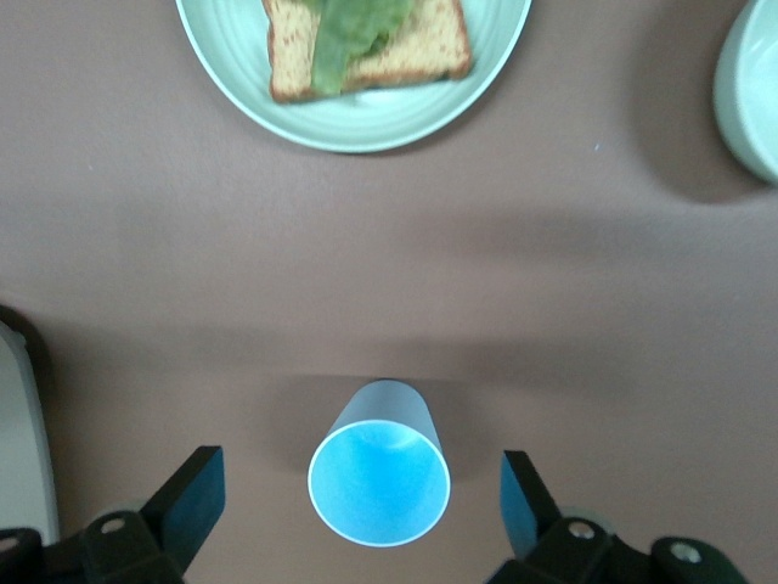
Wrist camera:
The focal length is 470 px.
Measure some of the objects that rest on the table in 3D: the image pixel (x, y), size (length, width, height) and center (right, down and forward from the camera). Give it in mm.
1. blue cup: [379, 477]; [77, 76, 79]; [-4, 98, 294] mm

